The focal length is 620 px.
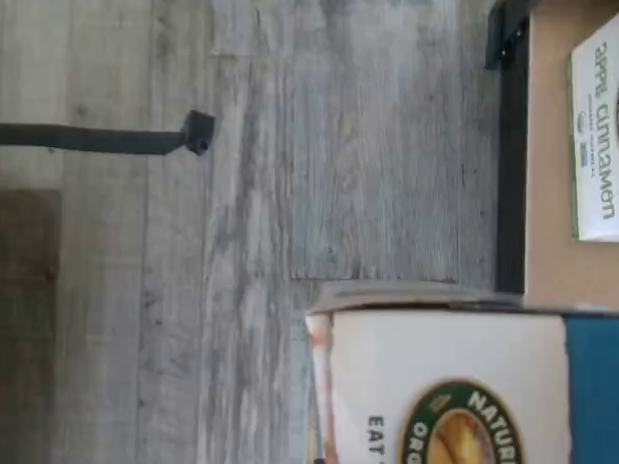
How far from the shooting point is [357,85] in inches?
19.80

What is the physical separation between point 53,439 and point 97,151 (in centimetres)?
22.8

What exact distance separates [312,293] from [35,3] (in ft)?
1.07

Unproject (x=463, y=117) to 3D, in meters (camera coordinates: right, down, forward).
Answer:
(0.124, -0.091, 0.499)

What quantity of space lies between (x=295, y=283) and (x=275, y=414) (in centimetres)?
10.2

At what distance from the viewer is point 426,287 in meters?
0.49

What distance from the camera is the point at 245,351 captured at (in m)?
0.48

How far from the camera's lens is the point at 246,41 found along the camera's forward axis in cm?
50.9

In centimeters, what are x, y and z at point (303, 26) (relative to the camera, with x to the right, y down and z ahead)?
(-0.5, -16.7, 50.9)

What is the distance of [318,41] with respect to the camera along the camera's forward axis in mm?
507

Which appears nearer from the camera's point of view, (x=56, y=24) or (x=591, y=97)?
(x=591, y=97)

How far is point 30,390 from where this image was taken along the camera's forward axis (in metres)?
0.49

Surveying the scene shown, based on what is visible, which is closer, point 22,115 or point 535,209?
point 535,209

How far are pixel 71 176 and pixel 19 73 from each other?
96 millimetres

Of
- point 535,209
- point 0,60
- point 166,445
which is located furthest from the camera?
point 0,60

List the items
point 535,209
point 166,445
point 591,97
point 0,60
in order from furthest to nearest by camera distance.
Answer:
1. point 0,60
2. point 166,445
3. point 535,209
4. point 591,97

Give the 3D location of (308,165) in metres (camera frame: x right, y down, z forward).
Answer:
(-0.001, -0.054, 0.498)

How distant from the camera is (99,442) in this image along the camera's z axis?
0.48 metres

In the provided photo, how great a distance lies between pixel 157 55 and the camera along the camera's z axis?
20.09 inches

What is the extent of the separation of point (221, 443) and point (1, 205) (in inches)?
10.16

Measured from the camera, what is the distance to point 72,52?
512mm

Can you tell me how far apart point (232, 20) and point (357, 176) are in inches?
6.44
